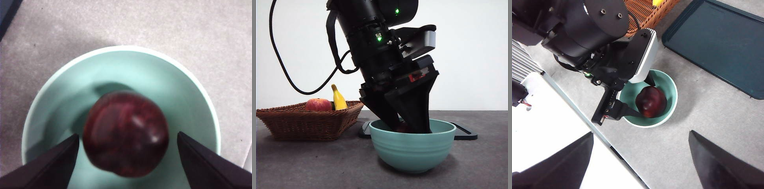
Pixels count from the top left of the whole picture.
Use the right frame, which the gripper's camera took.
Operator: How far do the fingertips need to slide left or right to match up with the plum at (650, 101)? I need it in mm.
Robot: right: 17
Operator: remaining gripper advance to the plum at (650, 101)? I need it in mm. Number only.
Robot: 194
